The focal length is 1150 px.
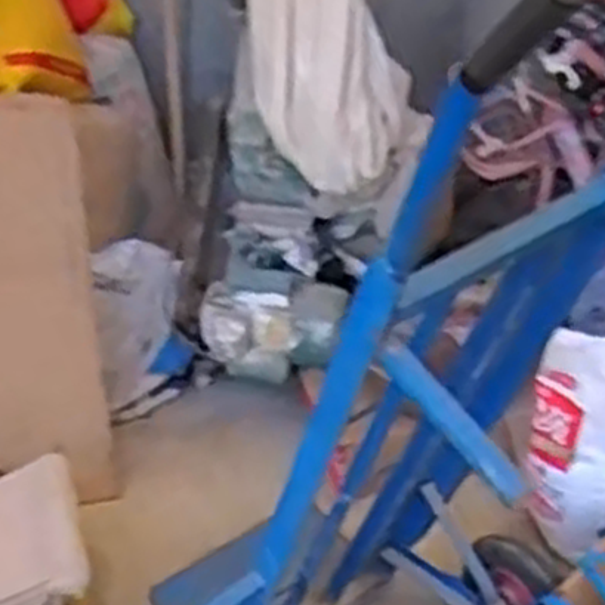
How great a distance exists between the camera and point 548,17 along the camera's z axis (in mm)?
822

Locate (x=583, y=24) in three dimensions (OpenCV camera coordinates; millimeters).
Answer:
(474, -462, 2033)

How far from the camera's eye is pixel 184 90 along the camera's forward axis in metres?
2.466

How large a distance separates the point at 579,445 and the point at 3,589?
966 mm

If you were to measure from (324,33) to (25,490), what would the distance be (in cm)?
92.4

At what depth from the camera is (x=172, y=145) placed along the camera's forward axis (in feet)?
8.937

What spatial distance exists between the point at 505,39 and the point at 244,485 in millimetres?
1502

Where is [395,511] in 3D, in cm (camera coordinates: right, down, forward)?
(14.4, 32.2, 175.5)

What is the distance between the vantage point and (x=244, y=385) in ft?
7.867

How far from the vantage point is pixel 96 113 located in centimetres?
242.0

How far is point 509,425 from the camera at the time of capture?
201.1 centimetres

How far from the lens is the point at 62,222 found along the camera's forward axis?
2254 millimetres

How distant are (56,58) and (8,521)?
96.6 centimetres

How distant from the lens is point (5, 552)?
5.477 feet

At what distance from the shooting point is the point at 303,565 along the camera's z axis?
1.644 m

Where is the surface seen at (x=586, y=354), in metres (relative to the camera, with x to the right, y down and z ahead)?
(0.457, 0.086, 1.867)
